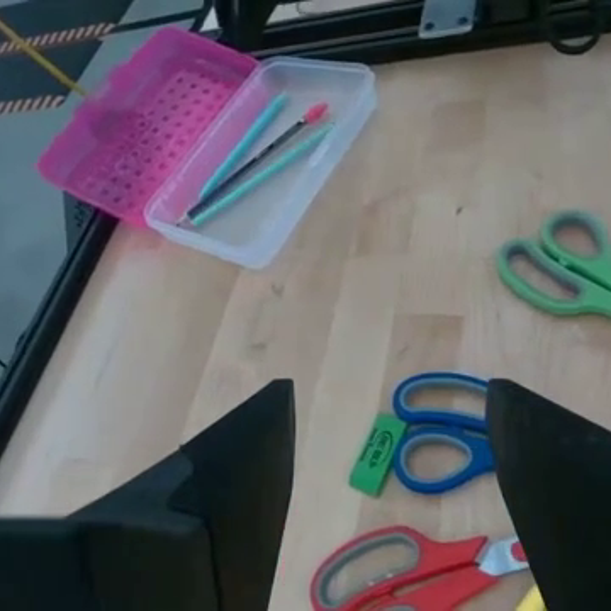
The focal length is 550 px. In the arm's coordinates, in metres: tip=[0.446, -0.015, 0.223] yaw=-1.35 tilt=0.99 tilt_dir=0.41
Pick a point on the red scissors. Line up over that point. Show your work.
Red scissors: pixel (465, 566)
Going straight down, the gripper lands at: (482, 580)
Offset right in the picture ≈ -0.007 m
Offset up in the picture ≈ 0.009 m
Picture right, in the arm's axes = (cos(yaw), sin(yaw)) = (cos(-1.35), sin(-1.35)) = (0.219, -0.976)
Picture up, in the arm's axes = (-sin(yaw), cos(yaw)) = (0.976, 0.219)
Move = offset right × picture right + offset up × picture up = -0.007 × (0.219, -0.976) + 0.009 × (0.976, 0.219) = (0.007, 0.009) m
Goal = tip + move = (0.446, -0.015) + (0.007, 0.009) = (0.453, -0.006) m
Distance to move = √(0.007² + 0.009²) = 0.011 m
Lined up to begin with (within 0.02 m)? 0.011 < 0.02, so yes
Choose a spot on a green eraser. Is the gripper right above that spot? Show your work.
Green eraser: pixel (370, 469)
Going straight down, the gripper lands at: (482, 580)
Offset right in the picture ≈ -0.057 m
Offset up in the picture ≈ 0.065 m
Picture right, in the arm's axes = (cos(yaw), sin(yaw)) = (cos(-1.35), sin(-1.35)) = (0.219, -0.976)
Picture up, in the arm's axes = (-sin(yaw), cos(yaw)) = (0.976, 0.219)
Move = offset right × picture right + offset up × picture up = -0.057 × (0.219, -0.976) + 0.065 × (0.976, 0.219) = (0.051, 0.070) m
Goal = tip + move = (0.446, -0.015) + (0.051, 0.070) = (0.497, 0.055) m
Distance to move = √(0.051² + 0.070²) = 0.087 m
Lined up (within 0.02 m)? 0.087 ≥ 0.02, so no
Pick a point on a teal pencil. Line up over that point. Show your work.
Teal pencil: pixel (308, 145)
Going straight down, the gripper lands at: (482, 580)
Offset right in the picture ≈ -0.105 m
Offset up in the picture ≈ 0.365 m
Picture right, in the arm's axes = (cos(yaw), sin(yaw)) = (cos(-1.35), sin(-1.35)) = (0.219, -0.976)
Picture up, in the arm's axes = (-sin(yaw), cos(yaw)) = (0.976, 0.219)
Move = offset right × picture right + offset up × picture up = -0.105 × (0.219, -0.976) + 0.365 × (0.976, 0.219) = (0.333, 0.182) m
Goal = tip + move = (0.446, -0.015) + (0.333, 0.182) = (0.779, 0.167) m
Distance to move = √(0.333² + 0.182²) = 0.379 m
Lined up to begin with (within 0.02 m)? 0.379 ≥ 0.02, so no
